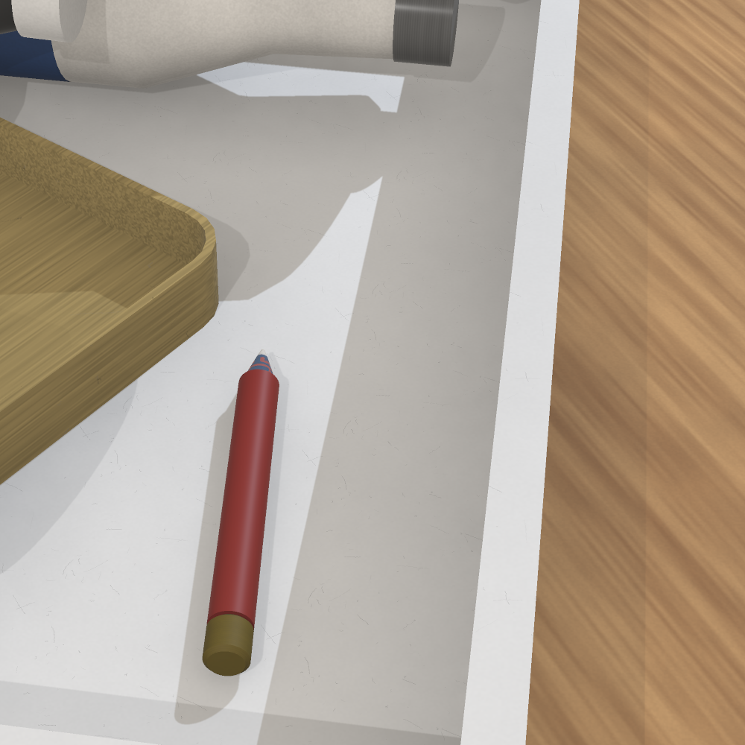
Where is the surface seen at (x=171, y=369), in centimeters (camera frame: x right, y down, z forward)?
(-5.1, -0.1, 41.4)

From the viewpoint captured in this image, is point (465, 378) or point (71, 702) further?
point (465, 378)

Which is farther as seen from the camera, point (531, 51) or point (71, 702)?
point (531, 51)

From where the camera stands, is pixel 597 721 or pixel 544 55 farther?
pixel 544 55

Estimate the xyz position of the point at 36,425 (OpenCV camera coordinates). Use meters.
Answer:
(-0.079, 0.012, 0.383)

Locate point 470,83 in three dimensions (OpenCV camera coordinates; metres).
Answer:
(0.031, -0.092, 0.521)

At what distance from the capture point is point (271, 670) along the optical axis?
34.3 cm

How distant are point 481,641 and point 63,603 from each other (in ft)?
0.422

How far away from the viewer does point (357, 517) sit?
0.377m

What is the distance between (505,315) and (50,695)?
162mm

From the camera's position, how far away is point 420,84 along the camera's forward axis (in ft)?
1.703

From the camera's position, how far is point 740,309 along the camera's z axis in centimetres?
44.3

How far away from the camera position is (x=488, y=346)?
0.424 meters

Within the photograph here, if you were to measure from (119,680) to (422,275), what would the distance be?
15.4cm

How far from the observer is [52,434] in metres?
0.390

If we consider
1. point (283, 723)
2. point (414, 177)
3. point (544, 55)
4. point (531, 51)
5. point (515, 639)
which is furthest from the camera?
point (531, 51)

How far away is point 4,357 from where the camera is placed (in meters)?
0.410

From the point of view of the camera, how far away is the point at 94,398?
1.307ft

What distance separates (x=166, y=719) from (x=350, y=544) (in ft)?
0.201

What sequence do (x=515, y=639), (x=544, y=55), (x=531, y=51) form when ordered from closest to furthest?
(x=515, y=639)
(x=544, y=55)
(x=531, y=51)

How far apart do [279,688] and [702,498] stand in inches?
4.51

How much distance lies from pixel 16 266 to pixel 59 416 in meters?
0.066

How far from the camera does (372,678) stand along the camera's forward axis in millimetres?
342
